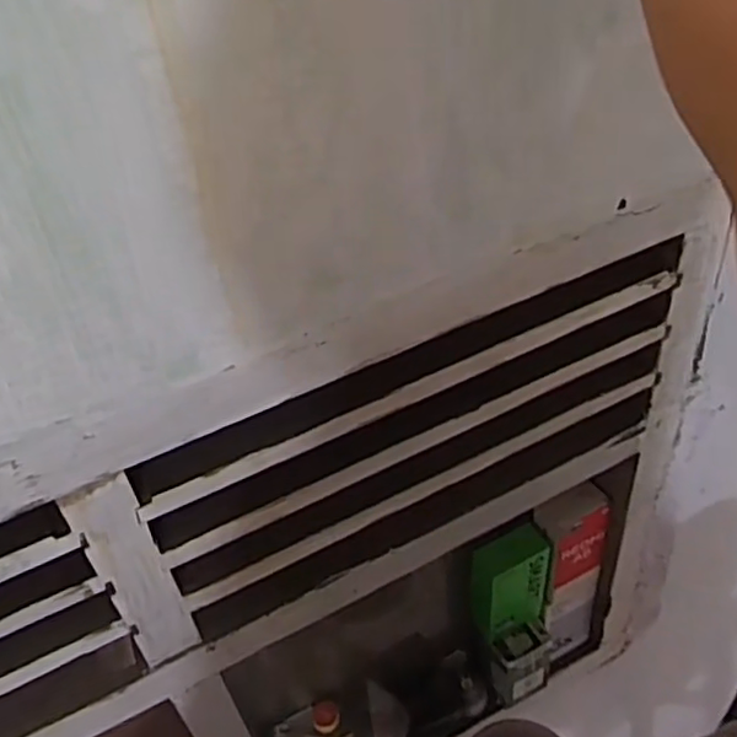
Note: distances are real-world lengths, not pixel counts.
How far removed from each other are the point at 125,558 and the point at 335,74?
0.42 meters

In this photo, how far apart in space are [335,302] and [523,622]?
775 mm

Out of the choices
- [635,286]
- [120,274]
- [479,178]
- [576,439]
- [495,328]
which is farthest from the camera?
[576,439]

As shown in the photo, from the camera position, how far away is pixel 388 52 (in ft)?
1.51

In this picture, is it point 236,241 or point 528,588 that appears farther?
point 528,588

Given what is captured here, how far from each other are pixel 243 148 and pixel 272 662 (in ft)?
2.83

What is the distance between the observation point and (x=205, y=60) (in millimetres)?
414

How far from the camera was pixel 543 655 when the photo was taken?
1160mm

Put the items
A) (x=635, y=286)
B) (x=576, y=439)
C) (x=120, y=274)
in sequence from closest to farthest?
(x=120, y=274)
(x=635, y=286)
(x=576, y=439)

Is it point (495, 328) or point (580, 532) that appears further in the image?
point (580, 532)

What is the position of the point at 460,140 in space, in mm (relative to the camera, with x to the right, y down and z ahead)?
(64, -159, 518)

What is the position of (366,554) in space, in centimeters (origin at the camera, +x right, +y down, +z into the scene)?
(-0.2, 19.7, 78.5)

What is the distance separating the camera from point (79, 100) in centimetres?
39.5

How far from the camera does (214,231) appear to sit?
1.559ft

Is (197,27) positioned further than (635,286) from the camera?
No

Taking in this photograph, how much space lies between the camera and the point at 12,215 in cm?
41.1

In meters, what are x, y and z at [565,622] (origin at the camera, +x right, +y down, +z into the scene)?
(0.329, 0.423, 1.241)

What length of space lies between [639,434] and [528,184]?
446 millimetres

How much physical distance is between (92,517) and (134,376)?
0.470 ft

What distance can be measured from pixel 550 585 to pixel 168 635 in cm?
62.5

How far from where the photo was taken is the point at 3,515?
530 millimetres

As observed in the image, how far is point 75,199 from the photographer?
423 mm

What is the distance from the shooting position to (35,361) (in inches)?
18.40
